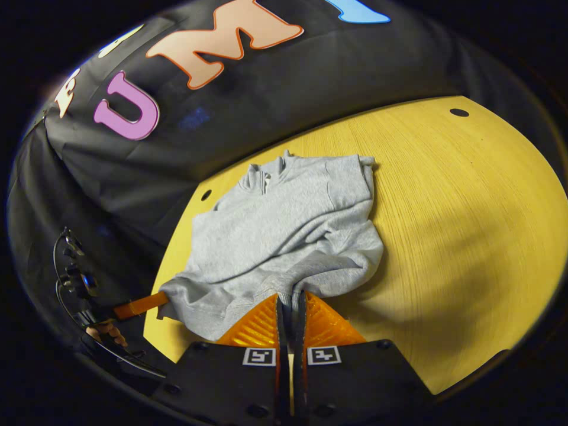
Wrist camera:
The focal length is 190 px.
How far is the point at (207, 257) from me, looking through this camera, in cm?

32.1 centimeters.

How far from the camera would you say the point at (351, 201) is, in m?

0.239 meters.

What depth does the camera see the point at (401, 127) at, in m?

0.332 meters.

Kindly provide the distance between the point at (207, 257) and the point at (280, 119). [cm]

43.7 centimeters.

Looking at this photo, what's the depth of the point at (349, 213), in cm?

23.0 centimeters.

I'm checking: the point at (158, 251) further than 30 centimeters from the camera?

Yes.

